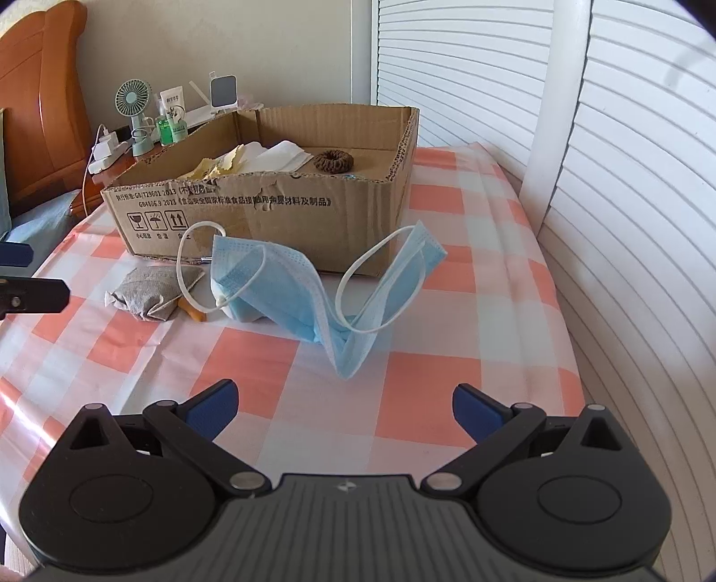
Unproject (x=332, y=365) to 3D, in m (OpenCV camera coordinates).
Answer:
(-0.010, 0.035, 0.194)

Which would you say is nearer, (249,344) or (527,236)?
(249,344)

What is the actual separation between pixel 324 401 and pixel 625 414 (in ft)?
0.983

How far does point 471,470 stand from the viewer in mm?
64

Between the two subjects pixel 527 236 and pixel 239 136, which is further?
pixel 239 136

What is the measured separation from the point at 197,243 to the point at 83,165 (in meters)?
0.761

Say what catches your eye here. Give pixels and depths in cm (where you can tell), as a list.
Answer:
- white post [555,112]: 25.2 cm
- open cardboard box [278,215]: 21.2 cm
- grey fabric pouch [148,296]: 20.9 cm
- crumpled blue face mask [291,287]
- brown scrunchie [334,161]: 32.9 cm

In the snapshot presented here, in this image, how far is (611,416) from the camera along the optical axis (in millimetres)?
76

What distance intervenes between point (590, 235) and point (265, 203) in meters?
0.299

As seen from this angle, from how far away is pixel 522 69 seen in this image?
30.9 centimetres

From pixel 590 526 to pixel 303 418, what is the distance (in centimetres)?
15.0

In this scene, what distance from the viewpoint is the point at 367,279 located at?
0.792 feet

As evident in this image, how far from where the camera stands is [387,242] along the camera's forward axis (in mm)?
212

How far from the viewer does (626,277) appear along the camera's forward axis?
0.225m

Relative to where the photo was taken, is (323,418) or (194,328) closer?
(323,418)

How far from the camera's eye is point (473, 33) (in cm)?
36.8

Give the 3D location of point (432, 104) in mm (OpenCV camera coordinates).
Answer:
(169, -412, 579)

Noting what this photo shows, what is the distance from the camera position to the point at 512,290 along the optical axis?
0.230m
